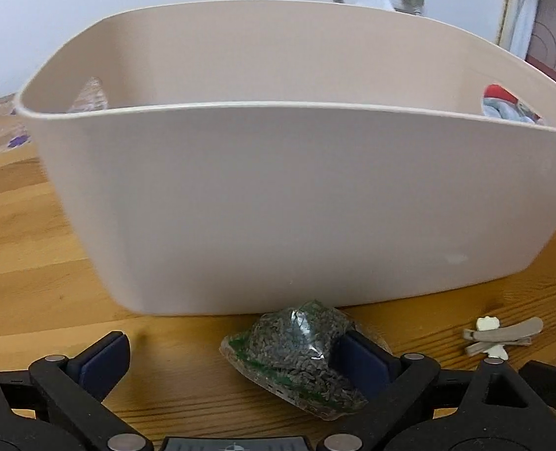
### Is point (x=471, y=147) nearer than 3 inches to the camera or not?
No

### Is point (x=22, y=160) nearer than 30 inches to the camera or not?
Yes

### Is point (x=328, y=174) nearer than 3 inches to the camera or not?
No

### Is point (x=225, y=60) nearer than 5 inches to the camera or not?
No

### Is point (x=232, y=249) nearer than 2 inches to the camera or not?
No

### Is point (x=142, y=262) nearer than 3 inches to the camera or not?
No

